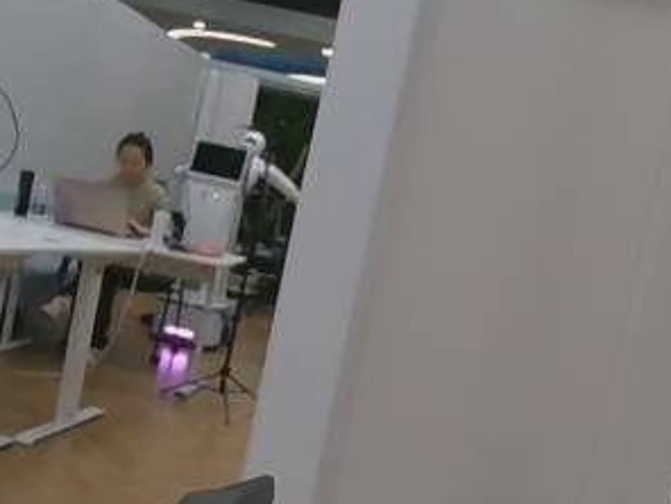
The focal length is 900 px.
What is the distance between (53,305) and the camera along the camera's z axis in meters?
4.667

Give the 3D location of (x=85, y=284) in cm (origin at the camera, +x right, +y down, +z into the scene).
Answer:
(-92.6, 12.5, 342.0)

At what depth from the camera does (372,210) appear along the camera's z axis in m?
0.639

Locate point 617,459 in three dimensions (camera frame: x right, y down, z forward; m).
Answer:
(0.202, 0.149, 0.616)

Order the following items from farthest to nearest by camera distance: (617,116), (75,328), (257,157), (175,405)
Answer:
(257,157)
(175,405)
(75,328)
(617,116)

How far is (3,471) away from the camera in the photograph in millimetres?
2936

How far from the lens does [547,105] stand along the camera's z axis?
2.056 feet

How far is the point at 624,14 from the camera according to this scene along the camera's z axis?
61.5 centimetres

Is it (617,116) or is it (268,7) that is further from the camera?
(268,7)

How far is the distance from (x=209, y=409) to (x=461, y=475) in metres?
3.591

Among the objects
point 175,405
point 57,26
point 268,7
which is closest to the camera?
point 175,405

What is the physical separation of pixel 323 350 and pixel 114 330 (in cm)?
418.7

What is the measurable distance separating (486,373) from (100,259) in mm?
2988

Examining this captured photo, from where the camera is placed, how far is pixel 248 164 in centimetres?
517.1

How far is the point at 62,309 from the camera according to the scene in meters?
4.690

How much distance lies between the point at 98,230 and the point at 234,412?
1041mm

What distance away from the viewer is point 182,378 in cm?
463.5

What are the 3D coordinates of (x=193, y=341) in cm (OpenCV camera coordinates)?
(-81.0, 52.0, 523.0)

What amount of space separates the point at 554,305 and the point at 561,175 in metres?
0.093

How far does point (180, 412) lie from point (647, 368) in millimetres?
3595

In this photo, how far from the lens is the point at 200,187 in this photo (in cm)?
493.7

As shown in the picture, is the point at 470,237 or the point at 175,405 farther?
the point at 175,405
